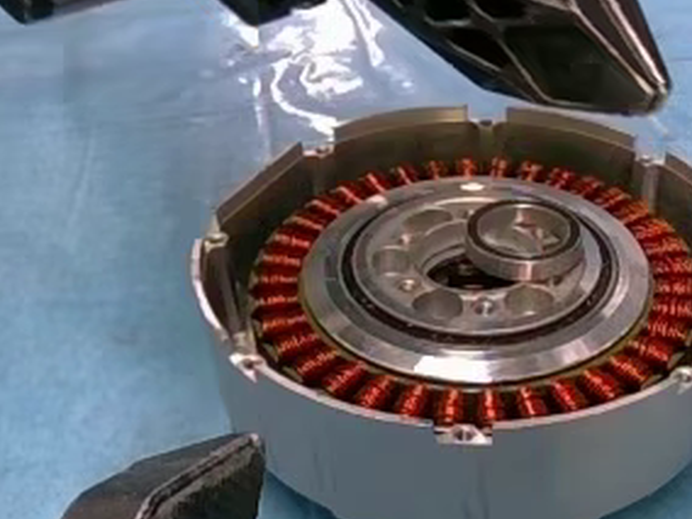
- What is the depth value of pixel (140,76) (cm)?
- 30.7 centimetres from the camera.
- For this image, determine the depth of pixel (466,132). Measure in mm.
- Pixel (466,132) sits about 201 millimetres away.
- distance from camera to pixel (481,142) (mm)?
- 201 millimetres, roughly.
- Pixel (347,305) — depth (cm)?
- 16.4 centimetres, roughly.
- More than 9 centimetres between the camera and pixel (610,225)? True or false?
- True.
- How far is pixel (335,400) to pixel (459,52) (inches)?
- My estimate is 2.4 inches.
